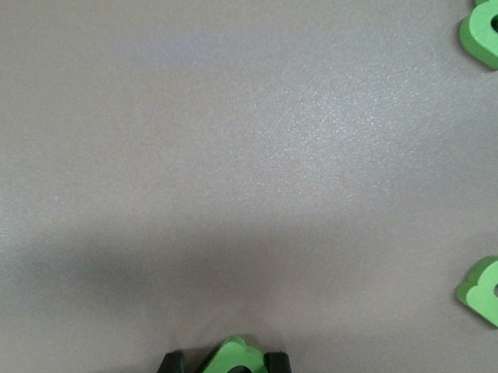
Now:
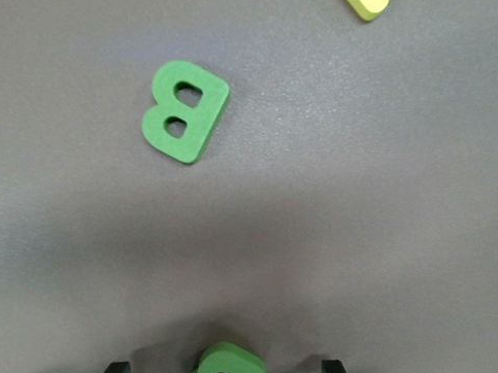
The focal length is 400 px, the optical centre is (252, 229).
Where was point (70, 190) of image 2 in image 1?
[374, 81]
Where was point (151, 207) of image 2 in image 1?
[450, 107]
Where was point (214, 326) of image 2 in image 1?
[492, 236]
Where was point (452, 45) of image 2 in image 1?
out of view
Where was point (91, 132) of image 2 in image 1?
[405, 27]
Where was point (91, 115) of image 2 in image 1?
[407, 11]
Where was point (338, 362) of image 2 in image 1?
on the gripper
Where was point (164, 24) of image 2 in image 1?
out of view
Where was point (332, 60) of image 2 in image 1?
out of view
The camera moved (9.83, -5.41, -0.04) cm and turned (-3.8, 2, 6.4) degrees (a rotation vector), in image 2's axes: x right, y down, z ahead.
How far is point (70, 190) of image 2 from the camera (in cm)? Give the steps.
In image 1: (374, 81)
Lens distortion: small
Corrected for the turn = (374, 81) rotated by (3.8, -2, -6.4) degrees = (343, 39)
Shift in x = 343 - 70 = 273 px
Pixels from centre = 343 - 252 = 91 px
Depth = (focal length * move right - pixels from centre * move ahead) / shift = (400 * 9.83 - 91 * (-0.04)) / 273 = (3932 - (-3.64)) / 273 = 3935.64 / 273 = 14.4 cm
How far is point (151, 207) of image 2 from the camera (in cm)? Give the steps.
In image 1: (450, 107)
Lens distortion: small
Corrected for the turn = (450, 107) rotated by (3.8, -2, -6.4) degrees = (421, 59)
Shift in x = 421 - 151 = 270 px
Pixels from centre = 421 - 252 = 169 px
Depth = (focal length * move right - pixels from centre * move ahead) / shift = (400 * 9.83 - 169 * (-0.04)) / 270 = (3932 - (-6.76)) / 270 = 3938.76 / 270 = 14.6 cm
